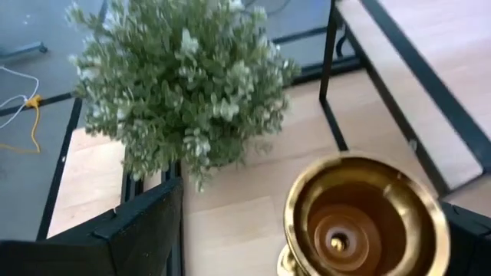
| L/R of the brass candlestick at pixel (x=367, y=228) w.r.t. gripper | Right |
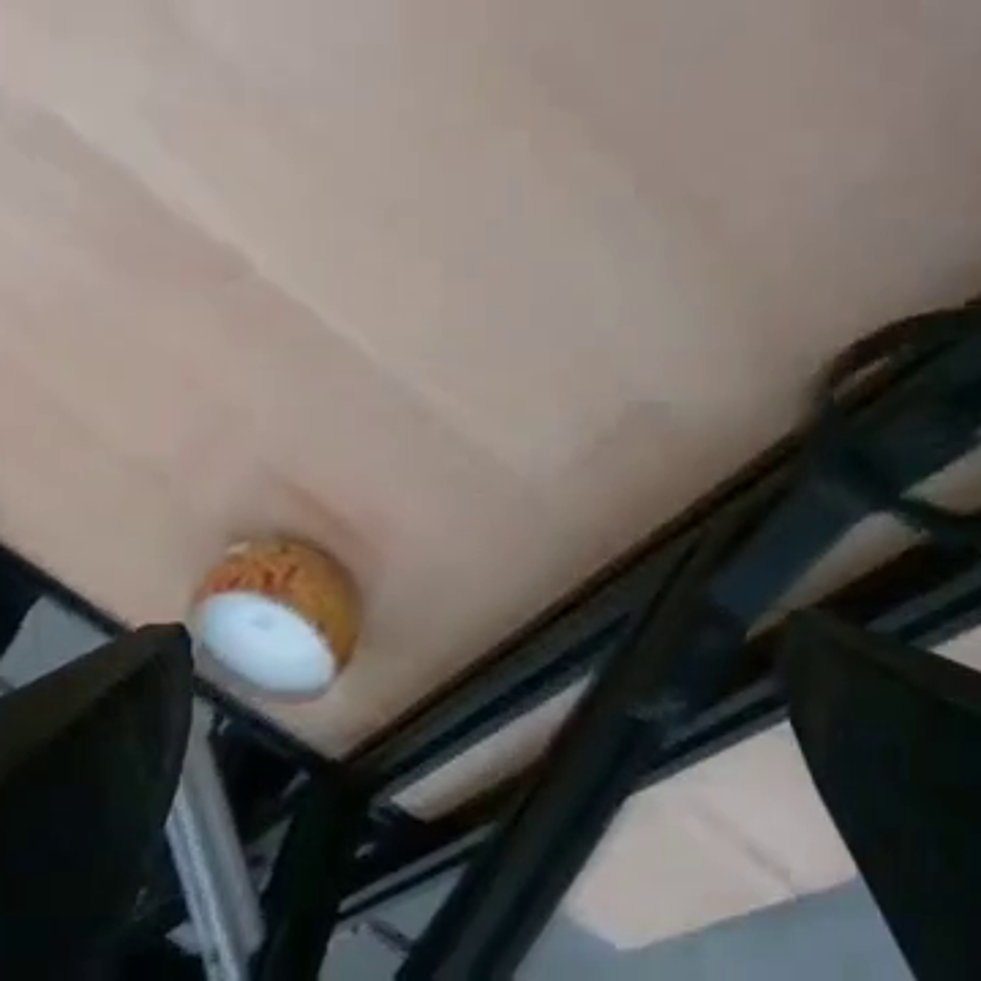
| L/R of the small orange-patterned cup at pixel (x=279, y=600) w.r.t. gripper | Left |
